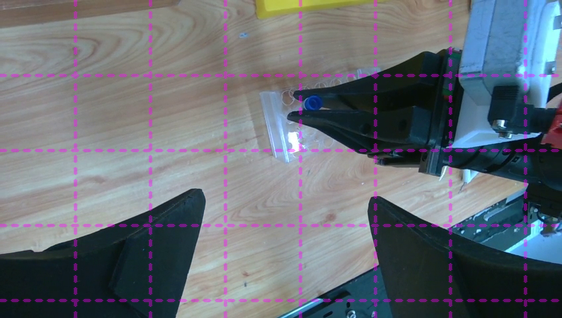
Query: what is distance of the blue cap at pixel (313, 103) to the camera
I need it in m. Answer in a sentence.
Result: From the viewpoint of this photo, the blue cap at pixel (313, 103) is 0.241 m away.
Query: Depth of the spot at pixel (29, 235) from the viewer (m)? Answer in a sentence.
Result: In camera coordinates, the spot at pixel (29, 235) has a depth of 0.258 m.
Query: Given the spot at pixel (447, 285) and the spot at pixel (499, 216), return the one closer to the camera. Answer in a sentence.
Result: Depth-wise, of the spot at pixel (447, 285) and the spot at pixel (499, 216), the nearer is the spot at pixel (447, 285).
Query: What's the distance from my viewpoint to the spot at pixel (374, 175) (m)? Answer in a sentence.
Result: The distance between the lens and the spot at pixel (374, 175) is 0.396 m.
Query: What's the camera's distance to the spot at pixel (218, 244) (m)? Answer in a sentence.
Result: Measured from the camera, the spot at pixel (218, 244) is 0.332 m away.
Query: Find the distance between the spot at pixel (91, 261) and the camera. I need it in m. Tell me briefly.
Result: The spot at pixel (91, 261) sits 0.065 m from the camera.
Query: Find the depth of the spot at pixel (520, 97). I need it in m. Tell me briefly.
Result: The spot at pixel (520, 97) sits 0.118 m from the camera.
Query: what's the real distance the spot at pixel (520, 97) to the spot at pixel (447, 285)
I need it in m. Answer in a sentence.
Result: From the spot at pixel (520, 97) to the spot at pixel (447, 285) it is 0.092 m.
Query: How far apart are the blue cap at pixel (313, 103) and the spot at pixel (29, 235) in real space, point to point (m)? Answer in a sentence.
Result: The direct distance between the blue cap at pixel (313, 103) and the spot at pixel (29, 235) works out to 0.283 m.
